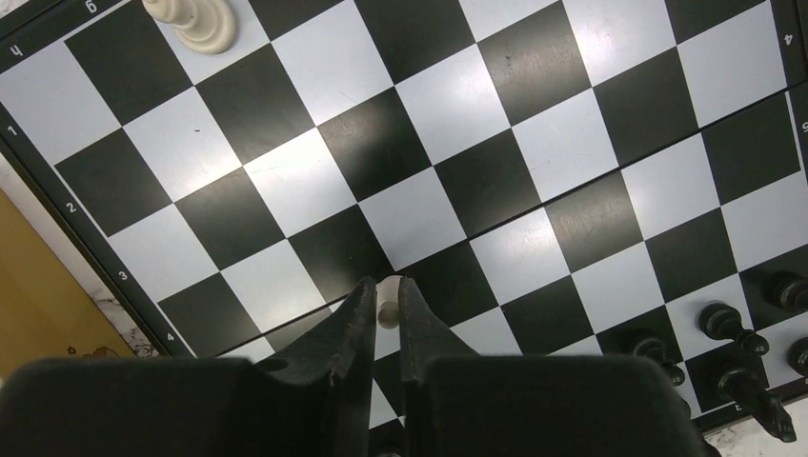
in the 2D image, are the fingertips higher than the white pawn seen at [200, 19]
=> No
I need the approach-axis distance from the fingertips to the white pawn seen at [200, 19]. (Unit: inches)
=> 2.0 in
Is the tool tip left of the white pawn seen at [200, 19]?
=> No
